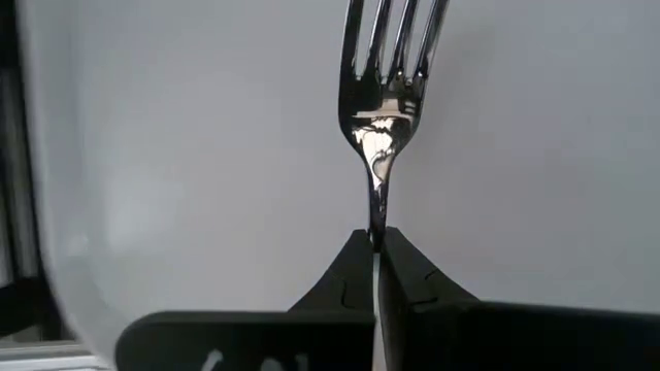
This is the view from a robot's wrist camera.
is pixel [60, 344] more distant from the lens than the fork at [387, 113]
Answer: Yep
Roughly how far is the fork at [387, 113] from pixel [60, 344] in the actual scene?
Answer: 30 cm
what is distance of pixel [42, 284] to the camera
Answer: 25 cm
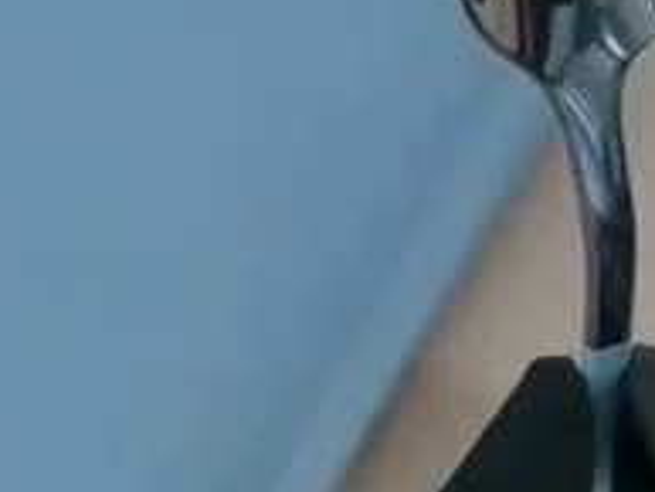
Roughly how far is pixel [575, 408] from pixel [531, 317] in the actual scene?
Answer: 13 cm
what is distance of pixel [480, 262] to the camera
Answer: 22 cm
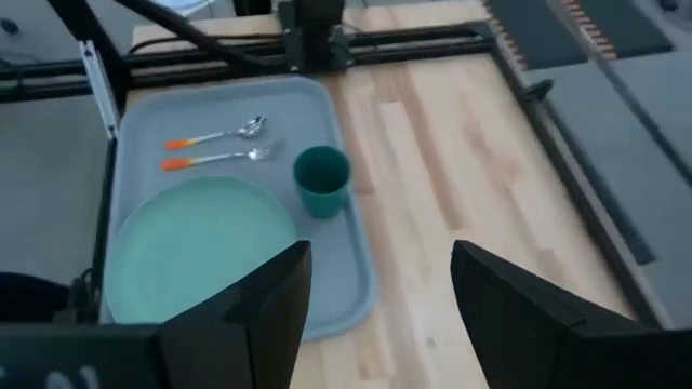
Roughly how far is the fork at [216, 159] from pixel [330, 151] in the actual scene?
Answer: 21 cm
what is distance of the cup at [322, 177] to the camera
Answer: 53 cm
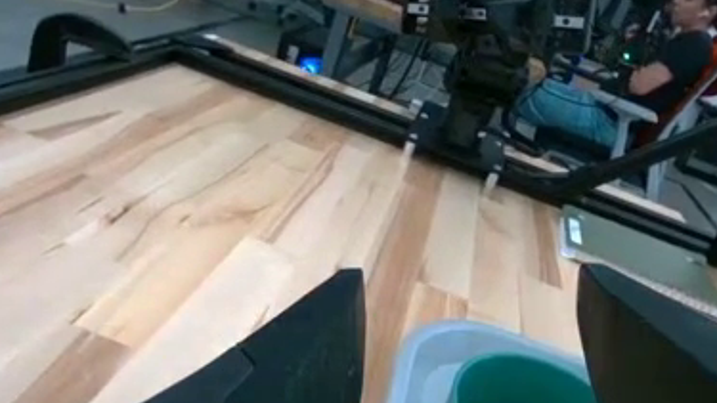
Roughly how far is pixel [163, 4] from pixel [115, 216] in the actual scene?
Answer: 436 cm
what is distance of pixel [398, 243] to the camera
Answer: 54 cm
